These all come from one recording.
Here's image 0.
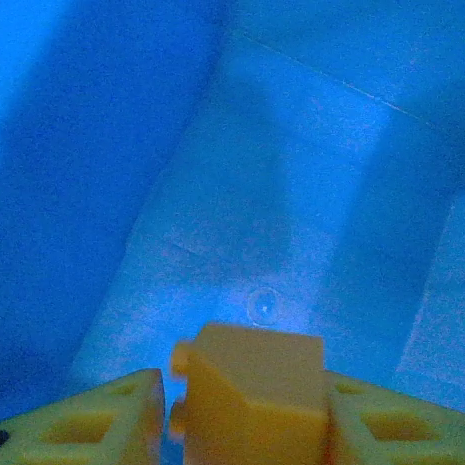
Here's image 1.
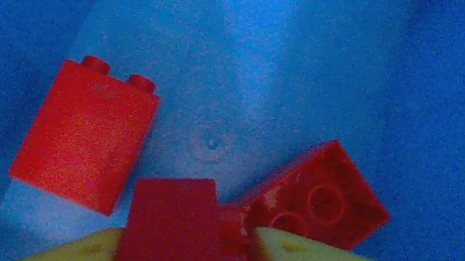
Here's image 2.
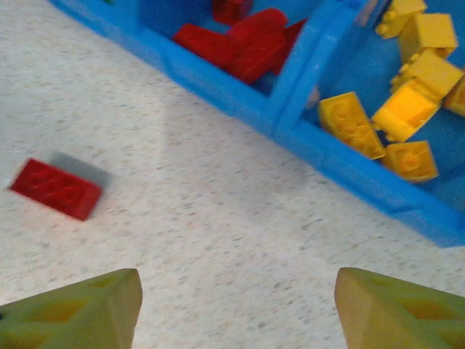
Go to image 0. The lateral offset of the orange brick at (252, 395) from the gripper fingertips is 0.1 inches right.
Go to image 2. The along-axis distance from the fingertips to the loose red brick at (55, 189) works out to 5.3 inches.
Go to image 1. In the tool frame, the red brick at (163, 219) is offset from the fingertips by 0.2 inches left, 0.6 inches up and 0.3 inches back.
